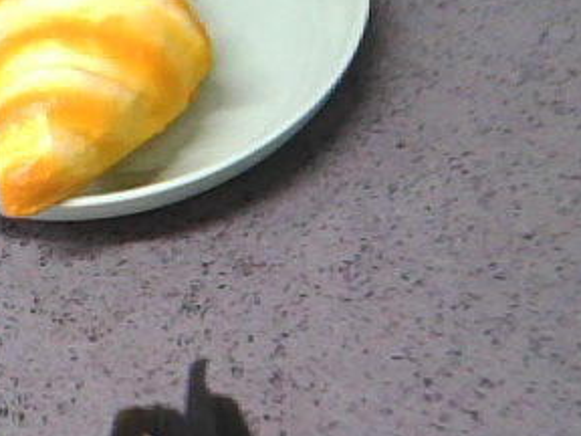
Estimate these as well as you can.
Guess how far the spot at pixel [545, 170] is from the lens. No need to be exact. 0.33 metres
How far off is the spot at pixel [178, 57] from whoever took this picture? No need to be exact. 0.31 metres
which one is more distant the spot at pixel [162, 57] or the spot at pixel [547, 67] the spot at pixel [547, 67]
Which of the spot at pixel [485, 344] and the spot at pixel [493, 93] is at the greater distance from the camera? the spot at pixel [493, 93]
Looking at this photo, what's the depth of the spot at pixel [319, 89]? No need to be exact. 0.32 metres
Please compute the straight-line distance between the spot at pixel [493, 93] and the spot at pixel [319, 89]. No need to be exact. 0.07 metres
Could you tell me how far apart the spot at pixel [178, 57] and the spot at pixel [485, 344] really are? No need to be exact. 0.13 metres
I'm wondering how far the spot at pixel [547, 67] is from the spot at pixel [162, 57]. No need to be exact. 0.14 metres
